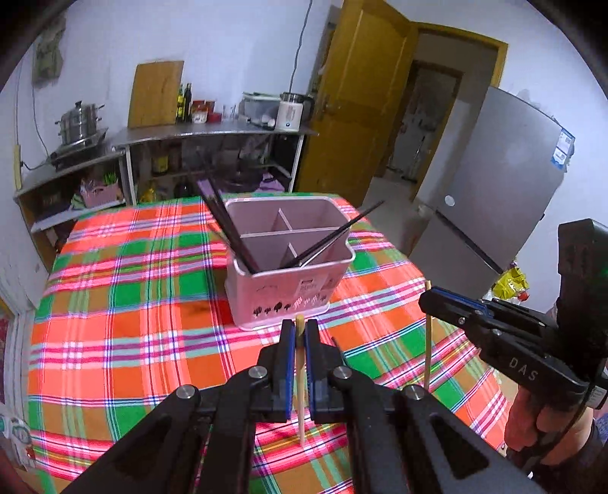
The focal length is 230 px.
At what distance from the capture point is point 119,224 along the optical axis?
1.294ft

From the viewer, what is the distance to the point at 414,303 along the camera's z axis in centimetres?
39.3

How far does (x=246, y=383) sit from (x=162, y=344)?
24.4 centimetres

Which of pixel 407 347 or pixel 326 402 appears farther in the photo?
pixel 407 347

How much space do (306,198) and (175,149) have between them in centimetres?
135.8

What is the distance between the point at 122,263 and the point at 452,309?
44.7 centimetres

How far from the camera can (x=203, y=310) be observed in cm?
30.0

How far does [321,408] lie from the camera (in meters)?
0.065

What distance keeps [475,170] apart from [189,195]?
1746 mm

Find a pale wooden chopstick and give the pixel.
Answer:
[300,395]

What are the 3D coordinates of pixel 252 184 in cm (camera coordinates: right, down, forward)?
(-30.3, -49.4, 134.8)

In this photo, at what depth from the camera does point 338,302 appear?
0.372m

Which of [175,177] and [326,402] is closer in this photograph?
[326,402]

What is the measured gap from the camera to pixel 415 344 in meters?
0.331

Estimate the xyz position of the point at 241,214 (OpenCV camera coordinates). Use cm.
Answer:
(-7.5, -6.4, 27.9)

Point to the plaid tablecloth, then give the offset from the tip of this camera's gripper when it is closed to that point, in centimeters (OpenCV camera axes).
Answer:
[125,315], offset (-24.9, 3.6, 12.5)

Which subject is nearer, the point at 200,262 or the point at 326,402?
the point at 326,402

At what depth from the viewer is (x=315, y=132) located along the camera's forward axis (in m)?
1.312

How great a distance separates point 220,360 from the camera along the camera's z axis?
10.16 inches
